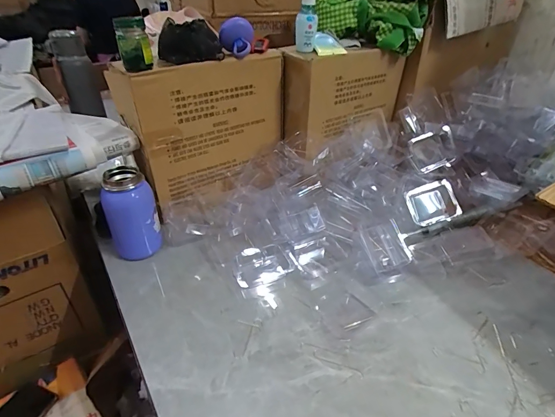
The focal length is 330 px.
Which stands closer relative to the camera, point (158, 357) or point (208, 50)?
point (158, 357)

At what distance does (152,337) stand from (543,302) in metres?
0.56

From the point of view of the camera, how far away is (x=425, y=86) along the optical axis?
750mm

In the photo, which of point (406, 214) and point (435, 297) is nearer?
point (435, 297)

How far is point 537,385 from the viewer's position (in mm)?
390

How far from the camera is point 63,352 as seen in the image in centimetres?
71.4

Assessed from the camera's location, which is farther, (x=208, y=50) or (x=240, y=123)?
(x=240, y=123)

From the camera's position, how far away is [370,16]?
2.153 feet

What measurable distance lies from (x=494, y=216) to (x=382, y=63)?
37.9cm

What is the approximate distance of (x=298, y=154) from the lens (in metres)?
0.66

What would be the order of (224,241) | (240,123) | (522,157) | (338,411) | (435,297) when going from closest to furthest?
(338,411) → (435,297) → (224,241) → (240,123) → (522,157)

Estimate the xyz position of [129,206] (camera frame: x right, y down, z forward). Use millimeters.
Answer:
(-226, -3, 504)

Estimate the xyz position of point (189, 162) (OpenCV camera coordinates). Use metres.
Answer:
(-0.160, -0.084, 0.600)

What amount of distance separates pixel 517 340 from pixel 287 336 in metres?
0.31

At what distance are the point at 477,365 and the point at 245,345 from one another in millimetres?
288

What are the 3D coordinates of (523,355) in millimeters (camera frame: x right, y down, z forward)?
(311, 187, 420)

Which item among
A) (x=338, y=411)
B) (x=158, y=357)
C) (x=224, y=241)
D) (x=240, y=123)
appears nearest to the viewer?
(x=338, y=411)

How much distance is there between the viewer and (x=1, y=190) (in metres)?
0.43

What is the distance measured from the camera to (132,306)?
0.47 m

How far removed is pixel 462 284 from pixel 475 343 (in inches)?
4.17

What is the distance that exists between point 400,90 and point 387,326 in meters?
0.56

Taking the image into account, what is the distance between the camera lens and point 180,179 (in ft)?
1.99

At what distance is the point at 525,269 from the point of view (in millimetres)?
545
